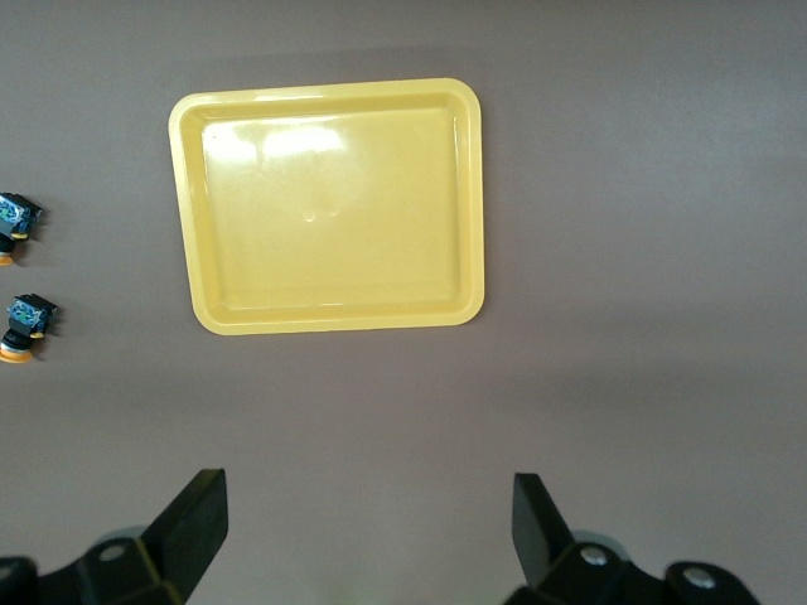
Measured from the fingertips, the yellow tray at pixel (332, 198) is 0.44 m away.
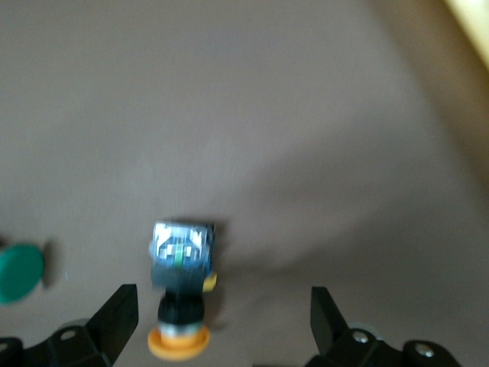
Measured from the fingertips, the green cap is 0.15 m away.
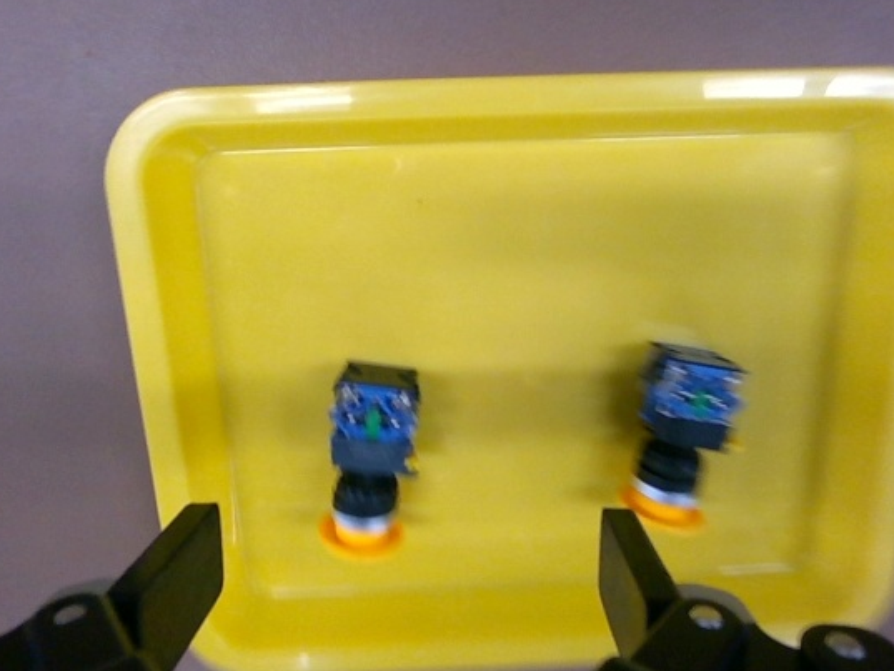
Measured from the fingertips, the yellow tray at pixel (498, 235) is 0.15 m away.
